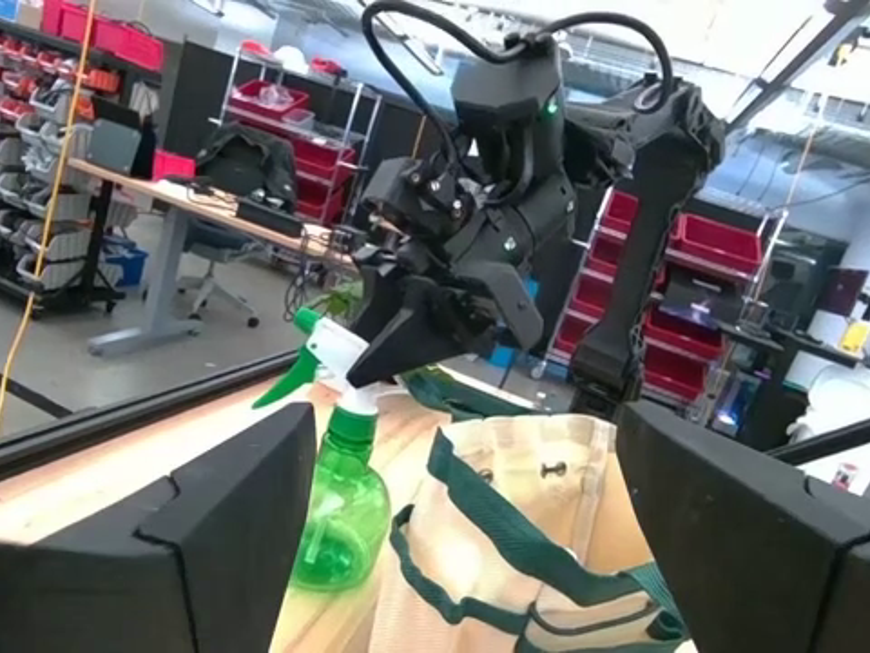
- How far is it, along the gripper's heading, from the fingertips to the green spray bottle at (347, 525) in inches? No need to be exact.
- 8 inches forward.
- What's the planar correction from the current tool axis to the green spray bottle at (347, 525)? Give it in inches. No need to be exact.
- It's 2 inches left and 7 inches down.
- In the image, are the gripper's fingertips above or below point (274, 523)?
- In the image, the gripper's fingertips are above point (274, 523).
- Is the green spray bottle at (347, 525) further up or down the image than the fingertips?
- In the image, the green spray bottle at (347, 525) appears further down.
